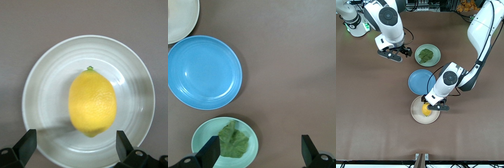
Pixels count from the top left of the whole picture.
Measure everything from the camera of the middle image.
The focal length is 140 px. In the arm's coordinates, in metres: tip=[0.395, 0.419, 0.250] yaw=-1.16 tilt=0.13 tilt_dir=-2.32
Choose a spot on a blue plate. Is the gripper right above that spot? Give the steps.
Blue plate: pixel (203, 72)
Where the gripper would land: (260, 86)
Error right in the image ≈ -0.158 m
Error up in the image ≈ 0.047 m
Image right, in the arm's axes = (cos(yaw), sin(yaw)) = (cos(-1.16), sin(-1.16)) = (0.399, -0.917)
Image up, in the arm's axes = (-sin(yaw), cos(yaw)) = (0.917, 0.399)
Move = error right · image right + error up · image up = -0.158 · (0.399, -0.917) + 0.047 · (0.917, 0.399) = (-0.020, 0.164) m
Target = tip + move = (0.395, 0.419) + (-0.020, 0.164) = (0.375, 0.583) m
Length of the move = √((-0.020)² + 0.164²) = 0.165 m
Lined up (within 0.02 m)? 0.165 ≥ 0.02, so no
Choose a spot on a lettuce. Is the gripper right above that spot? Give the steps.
Lettuce: pixel (233, 140)
Where the gripper would land: (260, 86)
Error right in the image ≈ -0.090 m
Error up in the image ≈ -0.170 m
Image right, in the arm's axes = (cos(yaw), sin(yaw)) = (cos(-1.16), sin(-1.16)) = (0.399, -0.917)
Image up, in the arm's axes = (-sin(yaw), cos(yaw)) = (0.917, 0.399)
Move = error right · image right + error up · image up = -0.090 · (0.399, -0.917) + (-0.170) · (0.917, 0.399) = (-0.192, 0.015) m
Target = tip + move = (0.395, 0.419) + (-0.192, 0.015) = (0.203, 0.434) m
Length of the move = √((-0.192)² + 0.015²) = 0.193 m
Lined up (within 0.02 m)? 0.193 ≥ 0.02, so no
